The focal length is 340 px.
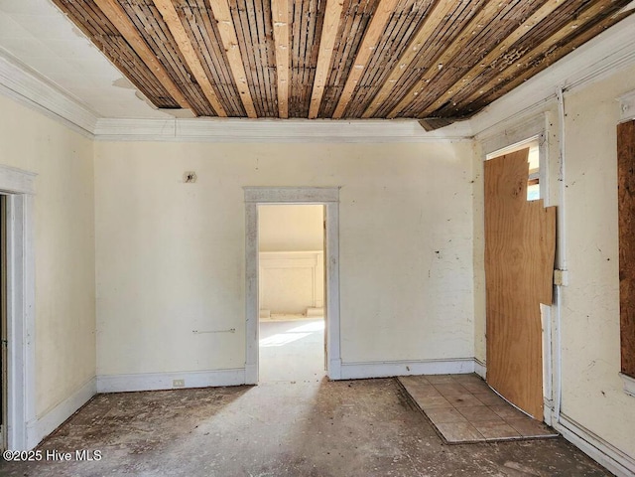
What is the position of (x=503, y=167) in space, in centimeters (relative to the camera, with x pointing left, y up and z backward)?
(-170, 65, -308)

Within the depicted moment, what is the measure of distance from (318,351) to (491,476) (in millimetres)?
2574

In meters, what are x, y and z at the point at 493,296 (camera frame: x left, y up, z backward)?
(-1.70, -0.56, -3.26)

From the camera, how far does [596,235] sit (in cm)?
222

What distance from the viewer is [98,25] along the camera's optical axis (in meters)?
1.88

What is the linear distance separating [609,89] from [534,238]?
1102 millimetres

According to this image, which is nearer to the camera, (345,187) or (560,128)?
(560,128)

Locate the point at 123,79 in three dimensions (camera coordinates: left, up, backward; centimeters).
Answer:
(144, 118, -251)

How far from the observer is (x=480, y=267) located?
353 centimetres

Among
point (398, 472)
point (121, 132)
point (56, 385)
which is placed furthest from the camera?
point (121, 132)

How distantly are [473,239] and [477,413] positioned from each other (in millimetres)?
1695

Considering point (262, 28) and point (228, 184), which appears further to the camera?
point (228, 184)

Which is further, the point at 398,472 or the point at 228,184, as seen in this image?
the point at 228,184

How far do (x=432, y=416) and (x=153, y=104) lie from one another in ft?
11.8

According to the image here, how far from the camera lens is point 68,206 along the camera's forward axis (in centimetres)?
291

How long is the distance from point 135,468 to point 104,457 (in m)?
0.30

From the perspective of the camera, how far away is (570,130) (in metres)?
2.40

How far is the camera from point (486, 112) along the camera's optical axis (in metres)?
3.25

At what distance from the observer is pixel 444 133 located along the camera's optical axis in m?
3.58

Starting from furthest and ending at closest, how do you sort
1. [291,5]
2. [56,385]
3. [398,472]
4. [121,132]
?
[121,132]
[56,385]
[398,472]
[291,5]

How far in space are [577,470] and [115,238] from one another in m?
4.12

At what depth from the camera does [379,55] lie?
7.25 ft

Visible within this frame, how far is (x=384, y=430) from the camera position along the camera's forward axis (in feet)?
8.60
